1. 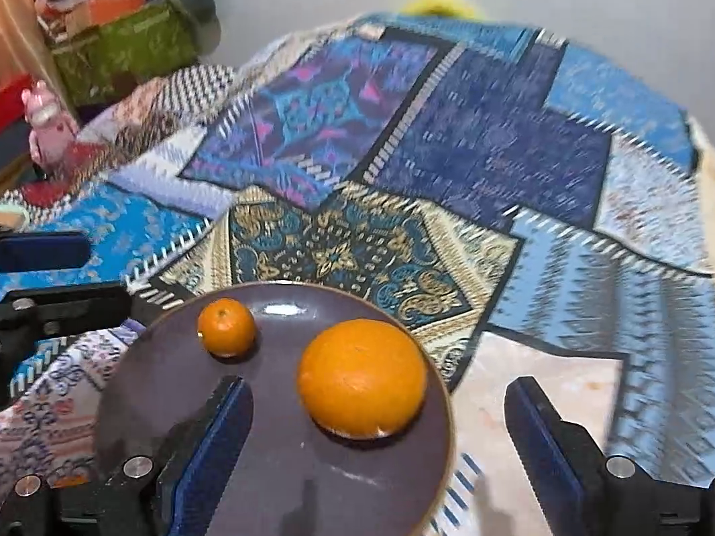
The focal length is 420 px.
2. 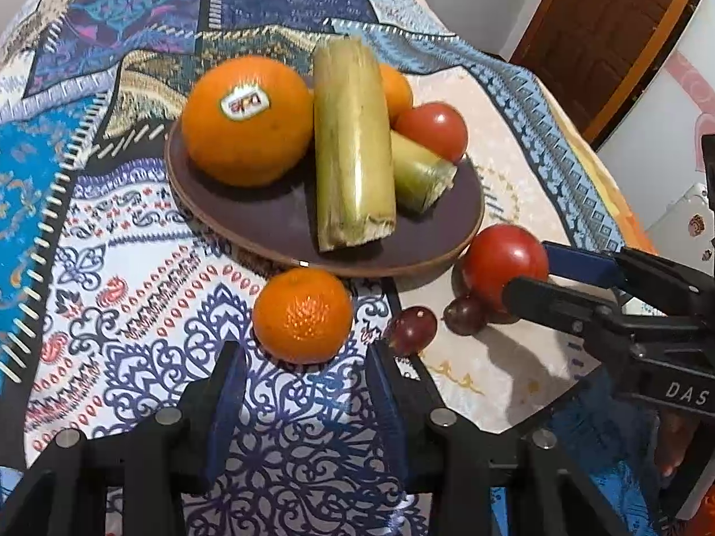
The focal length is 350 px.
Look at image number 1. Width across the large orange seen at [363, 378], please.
Approximately 6.4 cm.
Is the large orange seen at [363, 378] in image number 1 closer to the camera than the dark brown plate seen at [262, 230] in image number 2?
Nope.
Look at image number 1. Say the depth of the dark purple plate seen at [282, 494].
Approximately 18.4 cm.
